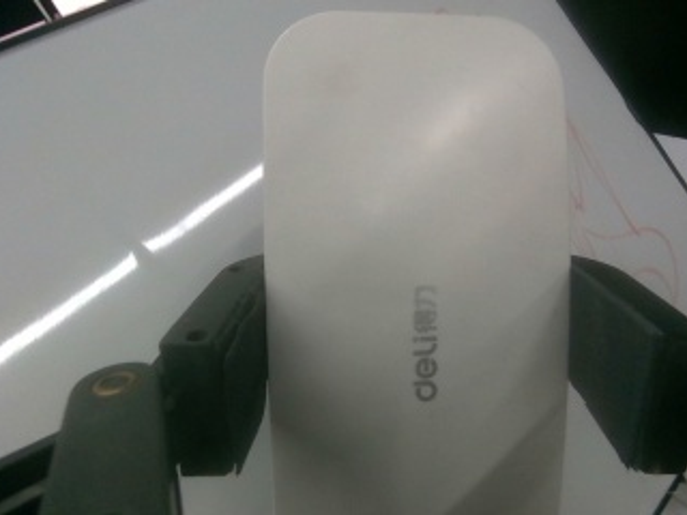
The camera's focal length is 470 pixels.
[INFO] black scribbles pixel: black scribbles not found
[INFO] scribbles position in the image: 612,215
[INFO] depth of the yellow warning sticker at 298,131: yellow warning sticker not found
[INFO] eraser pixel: 415,267
